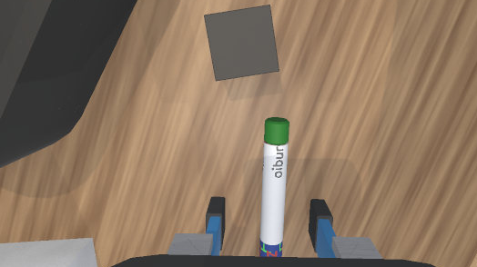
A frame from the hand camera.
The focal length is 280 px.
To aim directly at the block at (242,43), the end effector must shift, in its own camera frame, up.
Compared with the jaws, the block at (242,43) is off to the left.
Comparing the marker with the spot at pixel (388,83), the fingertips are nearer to the marker.
